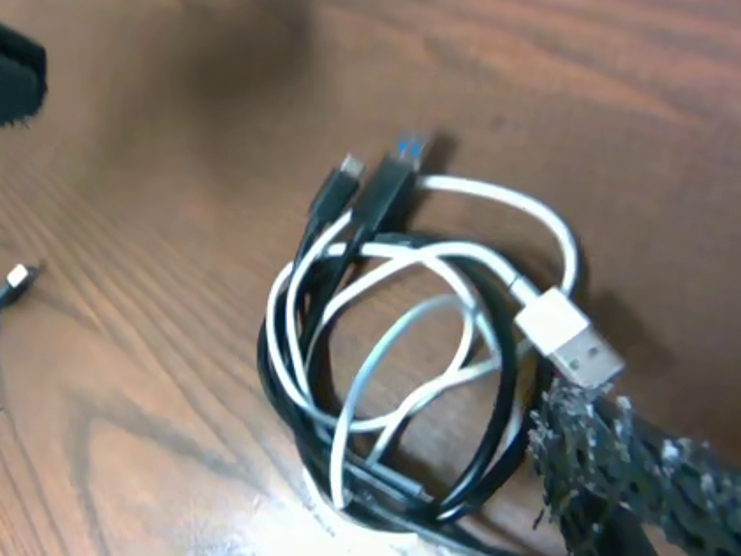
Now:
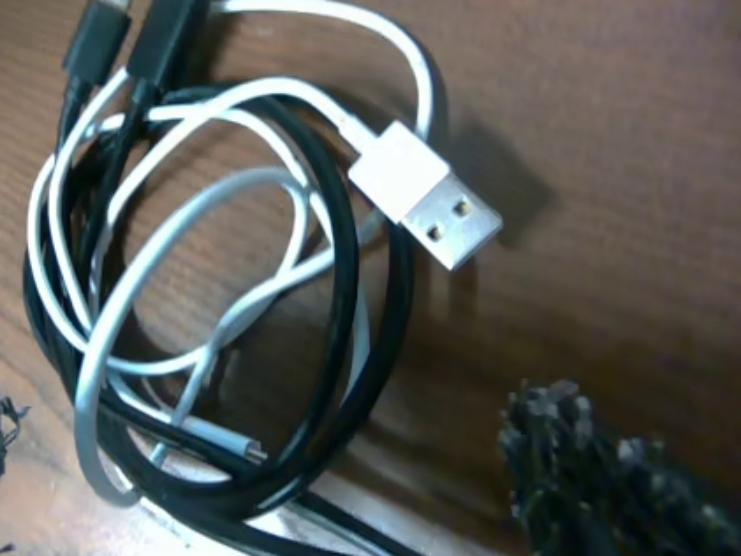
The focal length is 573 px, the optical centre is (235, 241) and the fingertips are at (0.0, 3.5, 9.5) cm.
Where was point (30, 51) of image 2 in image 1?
[267, 185]
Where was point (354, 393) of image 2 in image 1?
[500, 463]
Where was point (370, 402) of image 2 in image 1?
[510, 472]
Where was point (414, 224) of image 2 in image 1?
[561, 357]
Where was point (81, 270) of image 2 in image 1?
[303, 350]
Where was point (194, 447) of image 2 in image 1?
[380, 484]
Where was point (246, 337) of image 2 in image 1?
[418, 413]
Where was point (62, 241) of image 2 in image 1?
[293, 328]
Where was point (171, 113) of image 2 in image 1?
[381, 251]
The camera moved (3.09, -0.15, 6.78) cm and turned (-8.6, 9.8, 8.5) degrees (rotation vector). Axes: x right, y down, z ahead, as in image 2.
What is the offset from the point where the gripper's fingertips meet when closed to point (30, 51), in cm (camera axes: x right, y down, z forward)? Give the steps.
Same point in image 1: (267, 185)
Lens distortion: small
Corrected for the turn = (267, 185) rotated by (8.6, -9.8, -8.5) degrees = (153, 99)
Parallax in x = 153 - 30 = 123 px
Pixels from centre = 153 - 235 = -82 px
Depth = (focal length * move right - pixels from centre * move ahead) / parallax = (573 * 3.09 - (-82) * 6.78) / 123 = (1770.57 - (-555.96)) / 123 = 2326.53 / 123 = 18.9 cm
Right of the camera = (x - centre x) * depth / focal length = (30 - 235) * 18.9 / 573 = -6.8 cm
Down from the camera = (y - centre y) * depth / focal length = (51 - 241) * 18.9 / 573 = -6.3 cm
From the fingertips = (right, down, depth) - fingertips = (-6.8, -6.3, 18.9) - (0.0, 3.5, 9.5) = (-6.8, -9.8, 9.4) cm
Would closing now pinch that exact spot? no
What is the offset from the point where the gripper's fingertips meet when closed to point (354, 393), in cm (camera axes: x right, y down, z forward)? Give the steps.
Same point in image 1: (500, 463)
Lens distortion: small
Corrected for the turn = (500, 463) rotated by (8.6, -9.8, -8.5) degrees = (402, 329)
Parallax in y = 329 - 393 = -64 px
Pixels from centre = 329 - 241 = 88 px
Depth = (focal length * move down - pixels from centre * move ahead) / parallax = (573 * (-0.15) - 88 * 6.78) / (-64) = (-85.95 - 596.64) / (-64) = -682.59 / (-64) = 10.7 cm
Right of the camera = (x - centre x) * depth / focal length = (354 - 235) * 10.7 / 573 = 2.2 cm
Down from the camera = (y - centre y) * depth / focal length = (393 - 241) * 10.7 / 573 = 2.8 cm
From the fingertips = (right, down, depth) - fingertips = (2.2, 2.8, 10.7) - (0.0, 3.5, 9.5) = (2.2, -0.7, 1.2) cm
Would closing now pinch that exact spot? maybe
